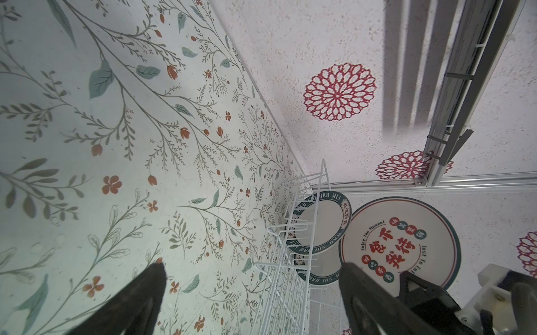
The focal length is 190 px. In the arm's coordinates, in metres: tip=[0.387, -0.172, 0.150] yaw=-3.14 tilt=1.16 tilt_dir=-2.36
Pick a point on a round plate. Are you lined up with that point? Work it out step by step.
Round plate: at (400, 236)
Where the gripper would land if lowered vertically: (109, 248)
Gap right in the image: about 0.373 m
Gap up in the image: about -0.012 m, after correcting for the viewing angle (in raw pixels, the point is above the landing spot)
Image right, in the arm's axes = (cos(yaw), sin(yaw)) = (cos(-3.14), sin(-3.14)) = (-1.000, -0.002)
Image up, in the arm's axes = (-sin(yaw), cos(yaw)) = (0.002, -1.000)
Move = gap right * image right + gap up * image up = 0.373 * (-1.000, -0.002) + (-0.012) * (0.002, -1.000) = (-0.373, 0.011) m
Goal = tip + move = (0.387, -0.172) + (-0.373, 0.011) = (0.014, -0.161) m
Distance to move = sqrt((-0.373)^2 + 0.011^2) = 0.373 m
Lined up (within 0.02 m)? 0.373 >= 0.02, so no
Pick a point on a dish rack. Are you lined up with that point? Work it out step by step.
Dish rack: at (282, 311)
Where the gripper would land if lowered vertically: (109, 248)
Gap right in the image: about 0.366 m
Gap up in the image: about -0.175 m
Image right, in the arm's axes = (cos(yaw), sin(yaw)) = (cos(-3.14), sin(-3.14)) = (-1.000, -0.002)
Image up, in the arm's axes = (-sin(yaw), cos(yaw)) = (0.002, -1.000)
Move = gap right * image right + gap up * image up = 0.366 * (-1.000, -0.002) + (-0.175) * (0.002, -1.000) = (-0.366, 0.174) m
Goal = tip + move = (0.387, -0.172) + (-0.366, 0.174) = (0.021, 0.002) m
Distance to move = sqrt((-0.366)^2 + 0.174^2) = 0.405 m
Lined up (within 0.02 m)? 0.405 >= 0.02, so no
